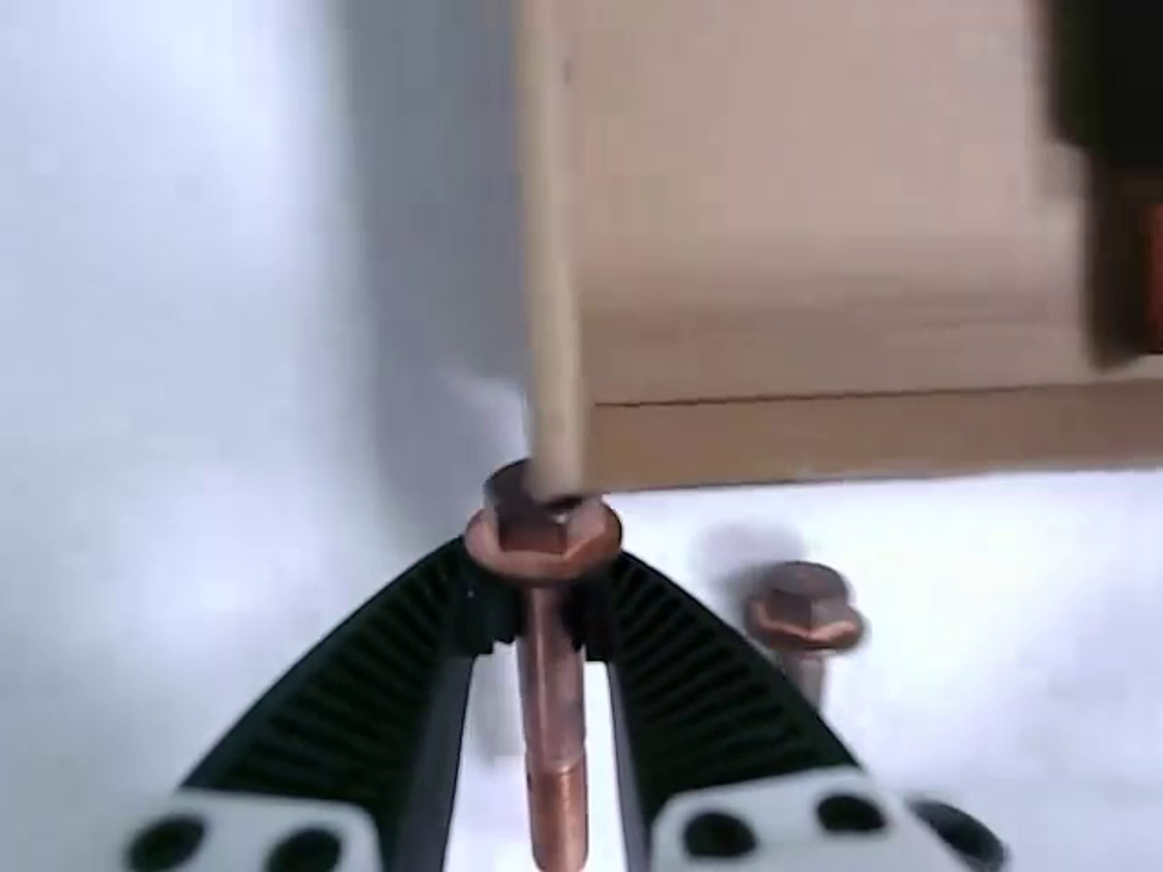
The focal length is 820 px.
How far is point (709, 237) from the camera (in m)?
0.141
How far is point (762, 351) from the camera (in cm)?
14.3
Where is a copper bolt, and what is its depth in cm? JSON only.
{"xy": [535, 544], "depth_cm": 11.6}
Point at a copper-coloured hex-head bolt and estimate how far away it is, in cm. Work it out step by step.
Location: (802, 616)
Opposite edges: (765, 577), (838, 650)
Size in the image = sqrt((838 - 765)^2 + (650 - 577)^2) = 103 px
Actual size: about 1.8 cm
Depth = focal length * actual size / size in the image = 820 * 1.8 / 103 = 14.3 cm
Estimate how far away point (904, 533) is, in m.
0.159
